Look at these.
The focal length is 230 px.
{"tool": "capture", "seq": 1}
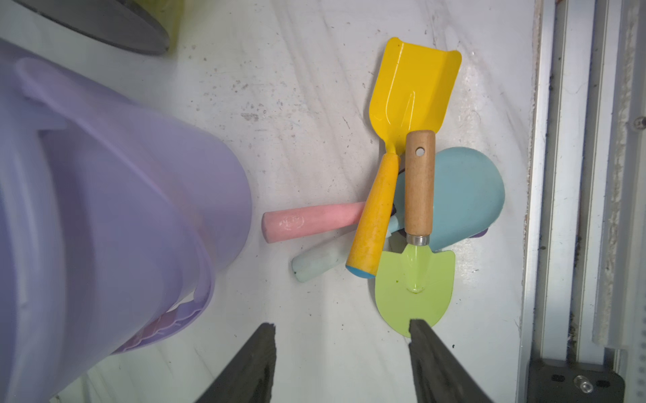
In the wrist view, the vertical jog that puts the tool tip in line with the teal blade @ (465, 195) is 0.7 cm up.
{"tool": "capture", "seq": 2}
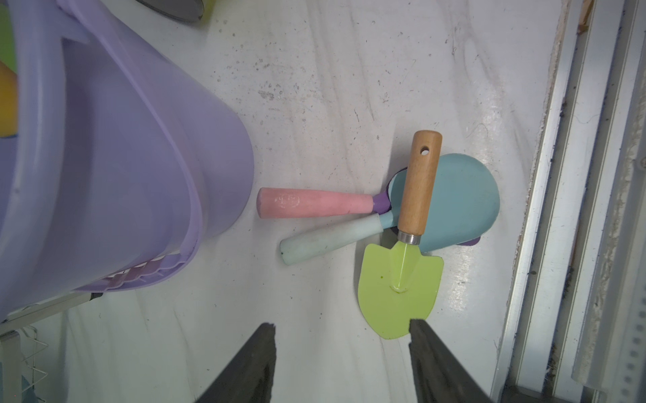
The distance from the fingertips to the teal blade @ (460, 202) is 15.1 cm.
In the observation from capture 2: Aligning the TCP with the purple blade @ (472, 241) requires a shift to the right.
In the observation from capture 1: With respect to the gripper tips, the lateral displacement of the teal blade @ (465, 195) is 11.0 cm to the right.
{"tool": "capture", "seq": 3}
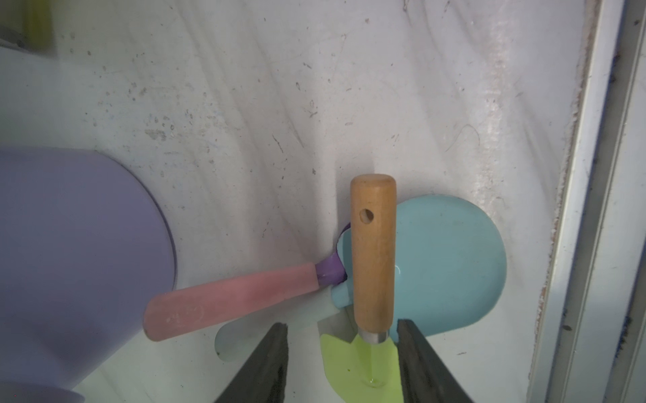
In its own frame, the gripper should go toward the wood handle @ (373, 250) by 1.8 cm to the right and 2.1 cm up.
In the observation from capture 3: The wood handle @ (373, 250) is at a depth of 10.7 cm.
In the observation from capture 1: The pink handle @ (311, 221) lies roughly 10.2 cm from the fingertips.
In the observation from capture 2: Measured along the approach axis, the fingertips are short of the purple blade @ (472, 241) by 9.9 cm.
